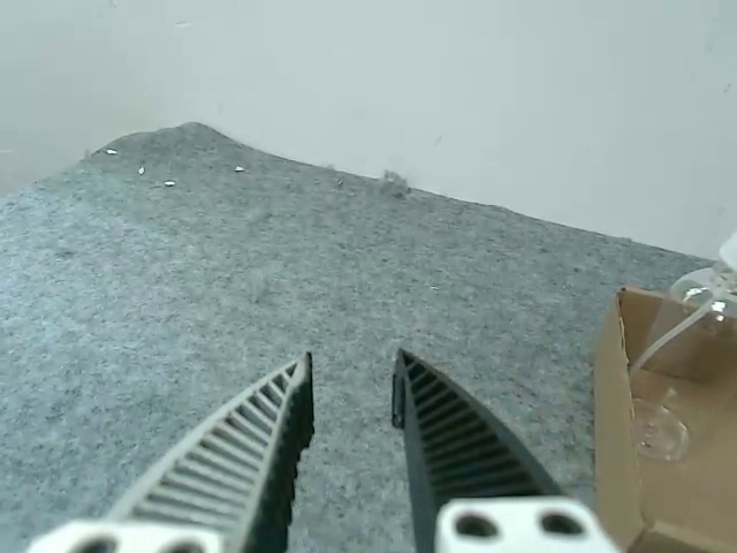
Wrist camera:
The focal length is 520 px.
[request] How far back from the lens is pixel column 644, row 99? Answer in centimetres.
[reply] 44.5
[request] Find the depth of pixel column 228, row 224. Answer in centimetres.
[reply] 45.3
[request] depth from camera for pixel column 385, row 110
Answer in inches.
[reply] 21.8
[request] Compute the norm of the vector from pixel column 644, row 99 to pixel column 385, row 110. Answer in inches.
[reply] 9.6
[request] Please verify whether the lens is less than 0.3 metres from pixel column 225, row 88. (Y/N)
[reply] N
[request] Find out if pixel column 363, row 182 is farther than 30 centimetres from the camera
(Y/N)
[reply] Y
